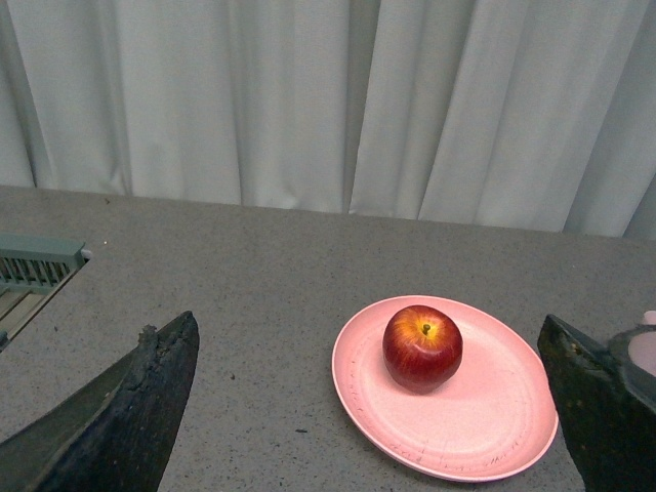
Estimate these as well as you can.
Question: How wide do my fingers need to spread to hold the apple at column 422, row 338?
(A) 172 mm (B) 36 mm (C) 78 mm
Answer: C

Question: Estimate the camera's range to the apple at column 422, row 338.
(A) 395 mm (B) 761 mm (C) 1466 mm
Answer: A

